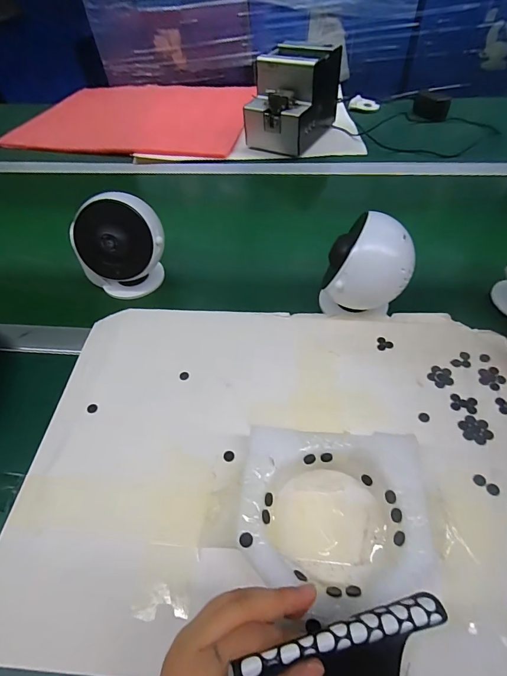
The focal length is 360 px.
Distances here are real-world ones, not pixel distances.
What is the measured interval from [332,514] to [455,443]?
141 millimetres

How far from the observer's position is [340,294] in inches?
15.77

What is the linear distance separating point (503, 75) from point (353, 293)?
997mm

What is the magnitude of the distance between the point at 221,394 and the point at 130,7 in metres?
1.042

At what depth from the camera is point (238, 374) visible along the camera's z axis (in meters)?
0.407

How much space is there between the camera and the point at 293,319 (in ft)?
1.468

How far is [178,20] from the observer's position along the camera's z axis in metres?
0.910

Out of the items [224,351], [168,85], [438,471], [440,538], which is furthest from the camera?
[168,85]

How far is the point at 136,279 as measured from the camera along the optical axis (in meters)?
0.518

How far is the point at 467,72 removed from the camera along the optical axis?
955 millimetres

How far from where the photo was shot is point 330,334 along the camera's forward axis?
17.16 inches

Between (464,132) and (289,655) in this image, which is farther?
(464,132)

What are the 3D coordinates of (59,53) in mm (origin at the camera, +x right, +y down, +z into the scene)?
(-1027, -1506, 1929)

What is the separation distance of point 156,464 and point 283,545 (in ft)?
0.455

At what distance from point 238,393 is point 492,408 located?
26.1 centimetres

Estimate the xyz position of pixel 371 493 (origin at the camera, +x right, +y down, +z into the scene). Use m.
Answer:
(0.104, 0.137, 0.322)

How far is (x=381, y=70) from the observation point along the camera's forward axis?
954mm

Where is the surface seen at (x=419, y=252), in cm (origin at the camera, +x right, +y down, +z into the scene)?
(47.0, -24.2, 103.3)

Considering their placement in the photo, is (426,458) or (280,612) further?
(426,458)

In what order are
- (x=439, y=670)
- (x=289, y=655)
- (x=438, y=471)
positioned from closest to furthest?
(x=289, y=655) → (x=439, y=670) → (x=438, y=471)

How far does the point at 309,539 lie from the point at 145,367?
246mm

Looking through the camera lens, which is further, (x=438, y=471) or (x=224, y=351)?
(x=224, y=351)

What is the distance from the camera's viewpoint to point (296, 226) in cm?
116.9
